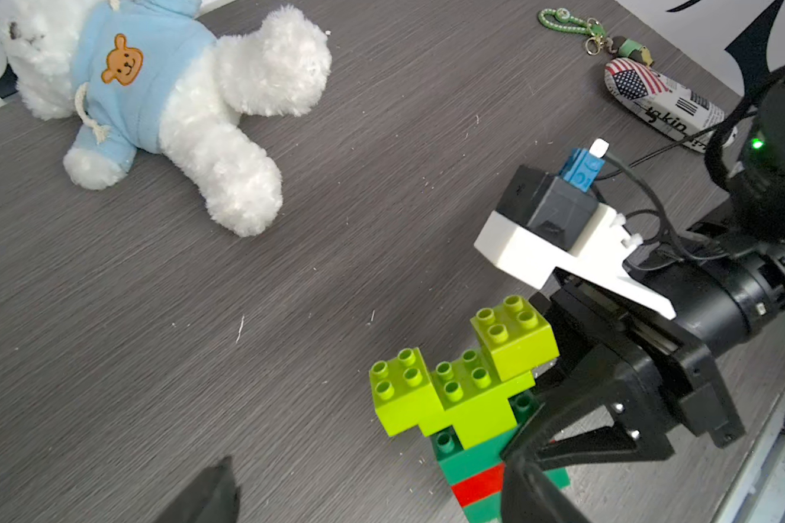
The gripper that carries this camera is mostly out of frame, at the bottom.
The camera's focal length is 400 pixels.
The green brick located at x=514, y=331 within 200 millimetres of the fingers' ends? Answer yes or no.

Yes

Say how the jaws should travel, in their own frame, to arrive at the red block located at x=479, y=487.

Right 64 millimetres; down 111 millimetres; forward 80 millimetres

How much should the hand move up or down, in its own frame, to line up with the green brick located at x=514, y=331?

Down 24 millimetres

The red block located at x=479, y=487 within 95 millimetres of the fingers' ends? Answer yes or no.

No

